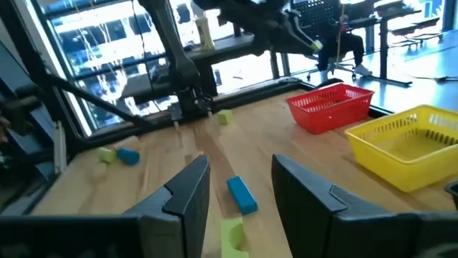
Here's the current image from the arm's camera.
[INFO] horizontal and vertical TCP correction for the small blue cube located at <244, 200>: Right by 0.026 m / down by 0.172 m
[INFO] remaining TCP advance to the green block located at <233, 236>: 0.131 m
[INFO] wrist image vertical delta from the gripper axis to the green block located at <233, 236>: Down by 0.175 m
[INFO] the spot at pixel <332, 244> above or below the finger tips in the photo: Below
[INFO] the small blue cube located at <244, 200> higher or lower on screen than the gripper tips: Lower
